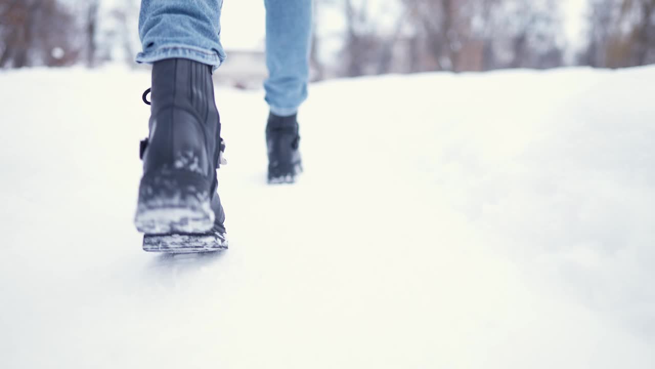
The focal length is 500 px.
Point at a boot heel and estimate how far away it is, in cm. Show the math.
Position in the image: (173, 203)
Edge pixels: (137, 204), (210, 202)
Apparent size = √((210 - 137)² + (204 - 202)²) = 73 px
Actual size ≈ 7.1 cm
Distance = focal length · actual size / apparent size = 500 · 7.1 / 73 = 48.6 cm
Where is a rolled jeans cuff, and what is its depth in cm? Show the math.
Position in the image: (182, 54)
Edge pixels: (138, 53), (224, 57)
Apparent size = √((224 - 138)² + (57 - 53)²) = 86 px
Actual size ≈ 9.5 cm
Distance = focal length · actual size / apparent size = 500 · 9.5 / 86 = 55.2 cm
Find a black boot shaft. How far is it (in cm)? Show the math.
Position in the image: (182, 118)
Edge pixels: (181, 59), (185, 168)
Apparent size = √((185 - 181)² + (168 - 59)²) = 109 px
Actual size ≈ 11.7 cm
Distance = focal length · actual size / apparent size = 500 · 11.7 / 109 = 53.7 cm
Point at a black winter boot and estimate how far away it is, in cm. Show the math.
Position in the image: (180, 153)
Edge pixels: (177, 233), (184, 60)
Apparent size = √((184 - 177)² + (233 - 60)²) = 173 px
Actual size ≈ 18.0 cm
Distance = focal length · actual size / apparent size = 500 · 18.0 / 173 = 52.0 cm
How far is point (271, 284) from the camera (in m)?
0.57
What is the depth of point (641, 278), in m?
0.53
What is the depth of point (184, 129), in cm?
52.4
